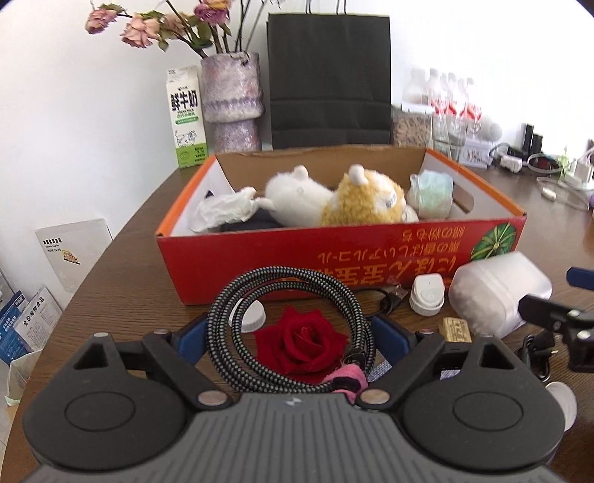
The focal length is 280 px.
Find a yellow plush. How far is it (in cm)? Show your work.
Position in the image: (366, 197)
Edges: (361, 166), (363, 224)
Apparent span = √((363 - 361)² + (224 - 166)²) = 58 px
Real span ≈ 4.2 cm
Depth = focal length · real span / apparent span = 280 · 4.2 / 58 = 20.3 cm
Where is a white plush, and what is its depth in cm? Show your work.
Position in the image: (297, 198)
Edges: (277, 221), (313, 181)
Apparent span = √((313 - 277)² + (221 - 181)²) = 54 px
Real span ≈ 5.1 cm
Depth = focal length · real span / apparent span = 280 · 5.1 / 54 = 26.4 cm
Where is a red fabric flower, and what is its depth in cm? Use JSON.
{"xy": [302, 347], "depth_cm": 15.8}
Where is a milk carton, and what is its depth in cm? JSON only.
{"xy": [184, 106], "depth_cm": 51.5}
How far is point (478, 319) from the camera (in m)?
0.176
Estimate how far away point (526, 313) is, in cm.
13.5
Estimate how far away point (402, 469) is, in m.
0.035
